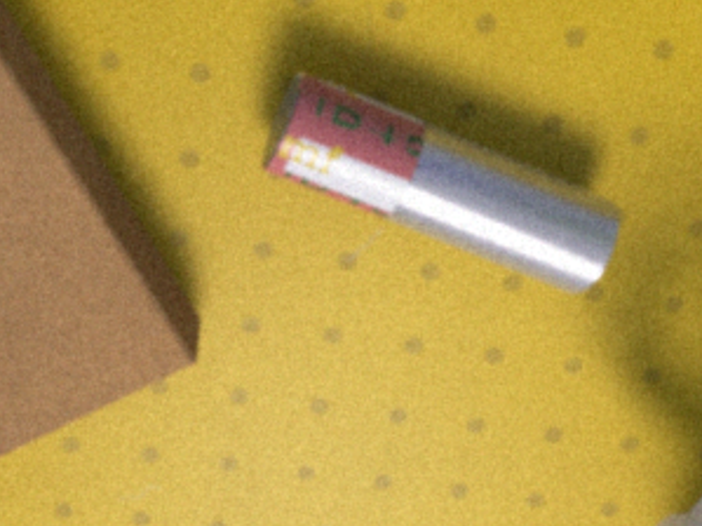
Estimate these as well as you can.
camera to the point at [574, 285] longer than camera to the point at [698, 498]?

Nope.

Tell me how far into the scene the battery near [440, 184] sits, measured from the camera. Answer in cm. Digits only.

20.7

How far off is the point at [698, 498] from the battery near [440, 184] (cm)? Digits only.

11.5

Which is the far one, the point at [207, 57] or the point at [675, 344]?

point at [675, 344]

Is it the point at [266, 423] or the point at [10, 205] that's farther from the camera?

point at [266, 423]

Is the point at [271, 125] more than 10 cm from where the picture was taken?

Yep.

